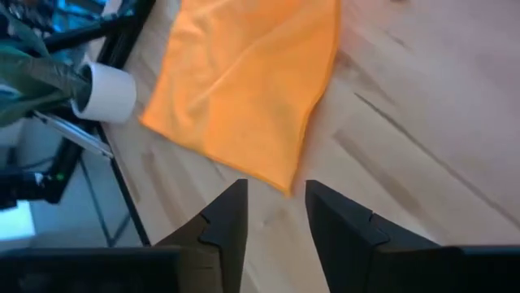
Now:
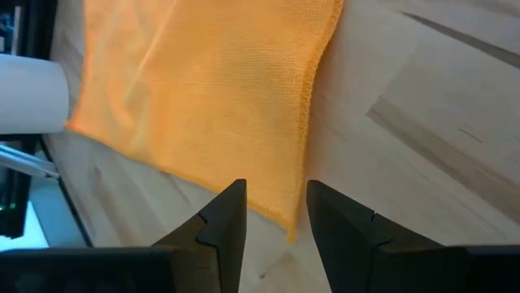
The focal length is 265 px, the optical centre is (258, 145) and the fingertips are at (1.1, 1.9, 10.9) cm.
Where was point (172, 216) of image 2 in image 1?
[210, 191]
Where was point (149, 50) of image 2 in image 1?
[214, 82]
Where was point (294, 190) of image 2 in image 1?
[291, 172]
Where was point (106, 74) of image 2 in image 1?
[174, 90]
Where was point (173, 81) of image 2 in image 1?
[226, 103]
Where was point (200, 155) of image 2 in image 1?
[238, 149]
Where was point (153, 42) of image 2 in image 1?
[218, 79]
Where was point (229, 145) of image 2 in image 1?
[256, 145]
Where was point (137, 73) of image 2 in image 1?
[202, 95]
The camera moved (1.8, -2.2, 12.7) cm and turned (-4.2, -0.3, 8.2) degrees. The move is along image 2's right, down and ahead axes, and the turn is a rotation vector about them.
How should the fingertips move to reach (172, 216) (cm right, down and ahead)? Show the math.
Match in image 1: (210, 191)
Lens distortion: small
Corrected for the turn = (210, 191) rotated by (4.2, 0.3, -8.2) degrees = (218, 177)
Parallax in x = 218 - 172 = 46 px
Pixels from centre = 218 - 258 = -40 px
Depth = (focal length * move right - pixels from centre * move ahead) / parallax = (265 * 1.8 - (-40) * 12.7) / 46 = (477 - (-508)) / 46 = 985 / 46 = 21.4 cm
Right of the camera = (x - centre x) * depth / focal length = (172 - 258) * 21.4 / 265 = -6.9 cm
Down from the camera = (y - centre y) * depth / focal length = (216 - 145) * 21.4 / 265 = 5.7 cm
From the fingertips = (right, down, depth) - fingertips = (-6.9, 5.7, 21.4) - (1.1, 1.9, 10.9) = (-8.0, 3.8, 10.5) cm
Between the fingers? no
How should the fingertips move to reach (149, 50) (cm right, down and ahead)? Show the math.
Match in image 1: (214, 82)
Lens distortion: small
Corrected for the turn = (214, 82) rotated by (4.2, 0.3, -8.2) degrees = (204, 68)
Parallax in x = 204 - 149 = 55 px
Pixels from centre = 204 - 258 = -54 px
Depth = (focal length * move right - pixels from centre * move ahead) / parallax = (265 * 1.8 - (-54) * 12.7) / 55 = (477 - (-685.8)) / 55 = 1162.8 / 55 = 21.1 cm
Right of the camera = (x - centre x) * depth / focal length = (149 - 258) * 21.1 / 265 = -8.7 cm
Down from the camera = (y - centre y) * depth / focal length = (50 - 145) * 21.1 / 265 = -7.6 cm
From the fingertips = (right, down, depth) - fingertips = (-8.7, -7.6, 21.1) - (1.1, 1.9, 10.9) = (-9.8, -9.5, 10.2) cm
Between the fingers? no
